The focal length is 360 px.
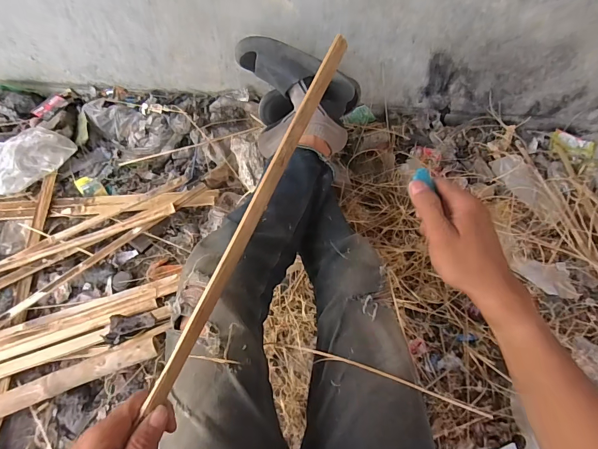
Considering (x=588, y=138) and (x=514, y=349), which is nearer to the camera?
(x=514, y=349)

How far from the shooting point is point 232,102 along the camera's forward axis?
3.399 feet

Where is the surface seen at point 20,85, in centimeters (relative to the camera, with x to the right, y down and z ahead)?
(-82.3, -41.1, 107.0)

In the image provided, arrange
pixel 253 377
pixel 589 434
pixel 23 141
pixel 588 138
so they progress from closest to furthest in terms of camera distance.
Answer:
pixel 589 434
pixel 253 377
pixel 23 141
pixel 588 138

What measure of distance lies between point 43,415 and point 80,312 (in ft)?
0.664

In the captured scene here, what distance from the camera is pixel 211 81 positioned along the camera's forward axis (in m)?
1.038

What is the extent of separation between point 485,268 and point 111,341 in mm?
721

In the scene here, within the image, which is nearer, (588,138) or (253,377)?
(253,377)

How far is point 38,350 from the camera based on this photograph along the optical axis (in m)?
0.748

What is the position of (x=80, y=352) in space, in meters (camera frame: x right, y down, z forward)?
(-0.455, 0.266, 0.754)

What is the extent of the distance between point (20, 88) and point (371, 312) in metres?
1.203

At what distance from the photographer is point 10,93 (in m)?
1.024

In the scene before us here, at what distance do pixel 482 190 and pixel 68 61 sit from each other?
120.7 centimetres

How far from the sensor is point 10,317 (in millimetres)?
766

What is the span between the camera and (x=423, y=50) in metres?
0.921

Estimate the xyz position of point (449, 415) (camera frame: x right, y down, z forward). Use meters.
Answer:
(0.301, 0.382, 0.724)

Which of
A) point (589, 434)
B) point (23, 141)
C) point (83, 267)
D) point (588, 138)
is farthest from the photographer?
point (588, 138)

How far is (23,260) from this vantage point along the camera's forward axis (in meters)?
0.829

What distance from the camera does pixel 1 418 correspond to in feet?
2.243

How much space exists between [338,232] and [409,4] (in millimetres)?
563

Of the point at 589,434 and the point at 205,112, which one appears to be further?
the point at 205,112

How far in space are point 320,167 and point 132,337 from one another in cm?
53.3

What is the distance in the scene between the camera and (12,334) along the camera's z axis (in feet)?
2.459
